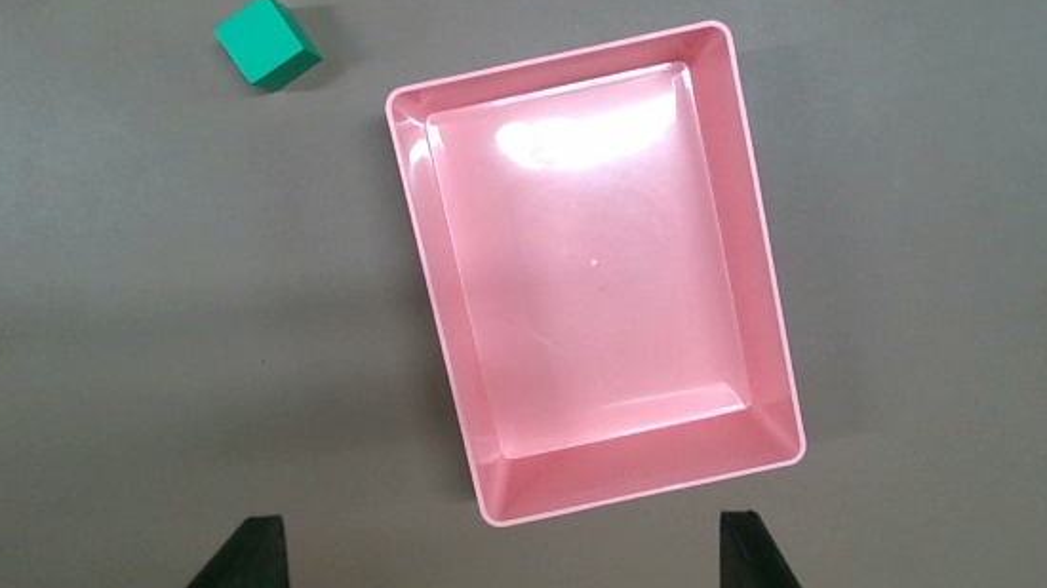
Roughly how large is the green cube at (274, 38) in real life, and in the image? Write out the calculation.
True size ≈ 5.5 cm
Opposite edges: (236, 65), (297, 23)
Size in the image = sqrt((297 - 236)^2 + (65 - 23)^2) = 74 px
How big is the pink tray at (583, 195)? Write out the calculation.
True size ≈ 32.8 cm
Opposite edges: (555, 56), (649, 492)
Size in the image = sqrt((649 - 555)^2 + (492 - 56)^2) = 446 px
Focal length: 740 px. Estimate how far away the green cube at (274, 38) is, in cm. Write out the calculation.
Depth = focal length * true size / size in the image = 740 * 5.5 / 74 = 55.0 cm
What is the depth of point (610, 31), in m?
0.592
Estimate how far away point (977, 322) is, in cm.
62.3
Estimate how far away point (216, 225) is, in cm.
60.8
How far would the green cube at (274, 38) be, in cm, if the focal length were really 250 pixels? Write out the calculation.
Depth = focal length * true size / size in the image = 250 * 5.5 / 74 = 18.6 cm
